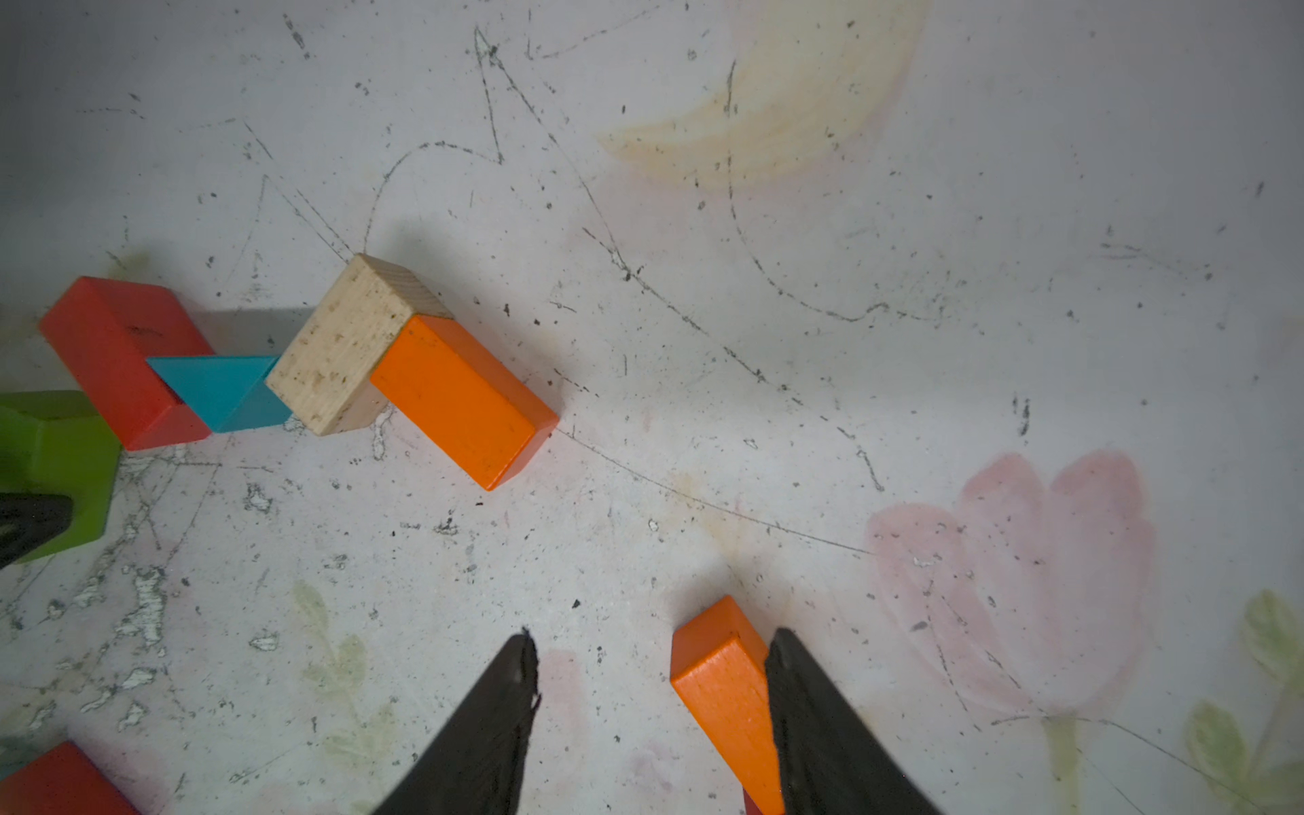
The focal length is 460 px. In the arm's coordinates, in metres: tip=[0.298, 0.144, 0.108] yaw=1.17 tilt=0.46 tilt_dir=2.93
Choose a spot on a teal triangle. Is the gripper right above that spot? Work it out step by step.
Teal triangle: pixel (224, 388)
Where the gripper would land: (669, 529)
Gap right in the image ≈ -0.167 m
Gap up in the image ≈ 0.053 m
Image right, in the arm's axes = (cos(yaw), sin(yaw)) = (cos(1.17), sin(1.17)) = (0.390, 0.921)
Image up, in the arm's axes = (-sin(yaw), cos(yaw)) = (-0.921, 0.390)
Move = gap right × image right + gap up × image up = -0.167 × (0.390, 0.921) + 0.053 × (-0.921, 0.390) = (-0.114, -0.133) m
Goal = tip + move = (0.298, 0.144) + (-0.114, -0.133) = (0.184, 0.011) m
Length of the move = √((-0.114)² + (-0.133)²) = 0.175 m
Lined up (within 0.02 m)? 0.175 ≥ 0.02, so no
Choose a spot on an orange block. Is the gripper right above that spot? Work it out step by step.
Orange block: pixel (717, 652)
Where the gripper would land: (669, 529)
Gap right in the image ≈ 0.018 m
Gap up in the image ≈ -0.033 m
Image right, in the arm's axes = (cos(yaw), sin(yaw)) = (cos(1.17), sin(1.17)) = (0.390, 0.921)
Image up, in the arm's axes = (-sin(yaw), cos(yaw)) = (-0.921, 0.390)
Move = gap right × image right + gap up × image up = 0.018 × (0.390, 0.921) + (-0.033) × (-0.921, 0.390) = (0.037, 0.004) m
Goal = tip + move = (0.298, 0.144) + (0.037, 0.004) = (0.335, 0.148) m
Length of the move = √(0.037² + 0.004²) = 0.037 m
Lined up (within 0.02 m)? 0.037 ≥ 0.02, so no
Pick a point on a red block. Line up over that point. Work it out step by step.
Red block: pixel (115, 324)
Where the gripper would land: (669, 529)
Gap right in the image ≈ -0.212 m
Gap up in the image ≈ 0.075 m
Image right, in the arm's axes = (cos(yaw), sin(yaw)) = (cos(1.17), sin(1.17)) = (0.390, 0.921)
Image up, in the arm's axes = (-sin(yaw), cos(yaw)) = (-0.921, 0.390)
Move = gap right × image right + gap up × image up = -0.212 × (0.390, 0.921) + 0.075 × (-0.921, 0.390) = (-0.152, -0.166) m
Goal = tip + move = (0.298, 0.144) + (-0.152, -0.166) = (0.146, -0.022) m
Length of the move = √((-0.152)² + (-0.166)²) = 0.225 m
Already lined up (within 0.02 m)? 0.225 ≥ 0.02, so no
